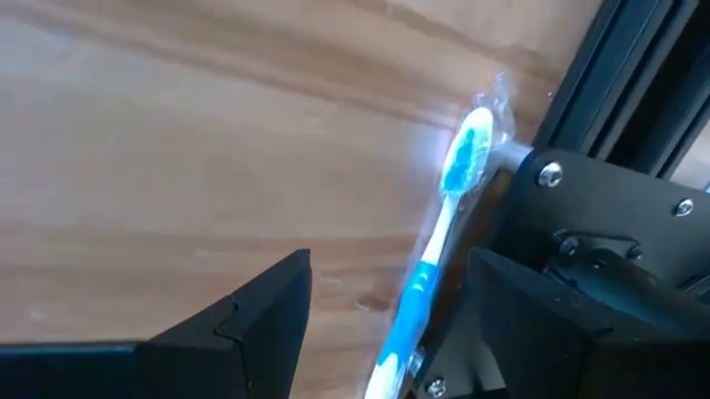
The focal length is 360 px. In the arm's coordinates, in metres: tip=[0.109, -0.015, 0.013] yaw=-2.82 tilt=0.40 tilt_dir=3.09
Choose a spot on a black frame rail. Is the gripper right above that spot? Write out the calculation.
Black frame rail: at (621, 100)
Spot straight below the gripper: (362, 213)
Error right in the picture ≈ 0.106 m
Error up in the picture ≈ 0.036 m
Picture right, in the arm's axes = (cos(yaw), sin(yaw)) = (cos(-2.82), sin(-2.82)) = (-0.949, -0.316)
Picture up, in the arm's axes = (-sin(yaw), cos(yaw)) = (0.316, -0.949)
Move = error right × picture right + error up × picture up = 0.106 × (-0.949, -0.316) + 0.036 × (0.316, -0.949) = (-0.089, -0.068) m
Goal = tip + move = (0.109, -0.015) + (-0.089, -0.068) = (0.020, -0.083) m
Length of the move = √((-0.089)² + (-0.068)²) = 0.112 m
Lined up (within 0.02 m)? 0.112 ≥ 0.02, so no
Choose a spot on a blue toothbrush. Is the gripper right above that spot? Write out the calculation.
Blue toothbrush: at (417, 294)
Spot straight below the gripper: (362, 213)
Error right in the picture ≈ 0.020 m
Error up in the picture ≈ -0.037 m
Picture right, in the arm's axes = (cos(yaw), sin(yaw)) = (cos(-2.82), sin(-2.82)) = (-0.949, -0.316)
Picture up, in the arm's axes = (-sin(yaw), cos(yaw)) = (0.316, -0.949)
Move = error right × picture right + error up × picture up = 0.020 × (-0.949, -0.316) + (-0.037) × (0.316, -0.949) = (-0.031, 0.029) m
Goal = tip + move = (0.109, -0.015) + (-0.031, 0.029) = (0.078, 0.014) m
Length of the move = √((-0.031)² + 0.029²) = 0.042 m
Lined up (within 0.02 m)? 0.042 ≥ 0.02, so no
